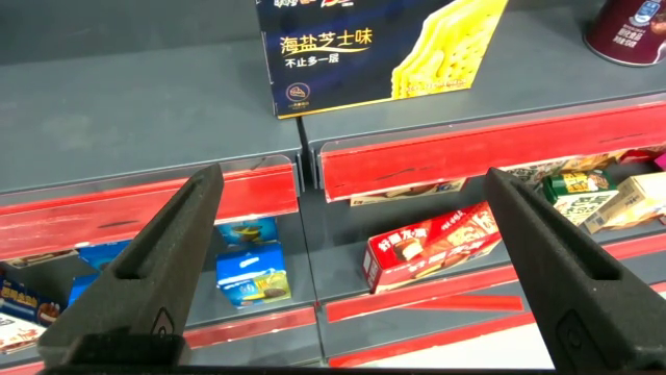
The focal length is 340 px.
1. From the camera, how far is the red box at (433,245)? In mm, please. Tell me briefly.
The depth of the red box at (433,245) is 524 millimetres.
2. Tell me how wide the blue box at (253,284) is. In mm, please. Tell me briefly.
Edge to edge, the blue box at (253,284) spans 96 millimetres.
